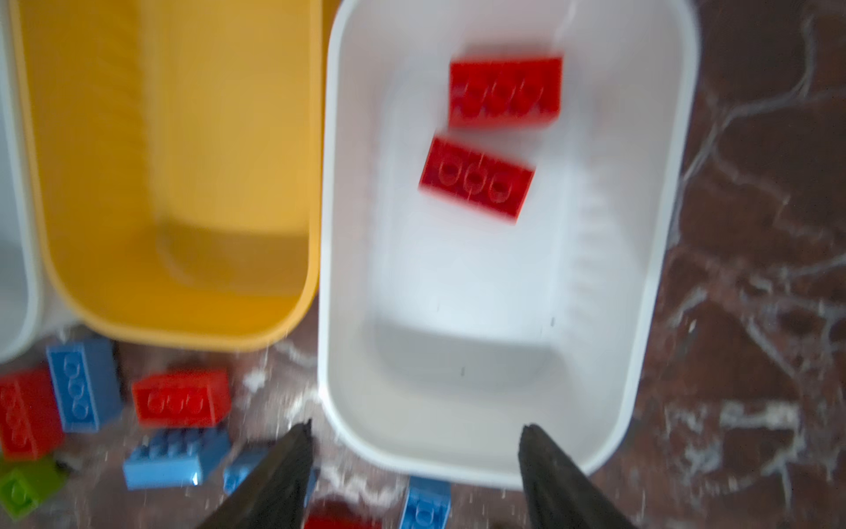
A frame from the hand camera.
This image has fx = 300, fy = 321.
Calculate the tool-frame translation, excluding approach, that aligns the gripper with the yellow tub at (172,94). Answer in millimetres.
167 to the left / 94 up
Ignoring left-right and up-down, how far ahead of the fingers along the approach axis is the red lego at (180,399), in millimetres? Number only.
100
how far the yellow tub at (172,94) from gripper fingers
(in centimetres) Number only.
26.4
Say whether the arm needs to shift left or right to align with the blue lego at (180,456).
left
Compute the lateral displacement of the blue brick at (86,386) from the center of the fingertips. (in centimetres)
25.4 to the left
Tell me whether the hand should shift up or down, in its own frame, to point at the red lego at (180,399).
down
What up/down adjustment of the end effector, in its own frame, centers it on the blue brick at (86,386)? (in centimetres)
9.7 down
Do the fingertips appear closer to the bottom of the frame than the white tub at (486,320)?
yes
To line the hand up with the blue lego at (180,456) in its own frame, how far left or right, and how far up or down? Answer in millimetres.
172 to the left / 133 down
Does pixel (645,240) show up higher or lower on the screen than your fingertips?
higher
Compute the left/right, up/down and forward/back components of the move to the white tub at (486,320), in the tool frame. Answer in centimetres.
5.5 to the right / 4.1 down / 11.2 forward
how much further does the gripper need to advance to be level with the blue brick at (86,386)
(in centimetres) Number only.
11.1
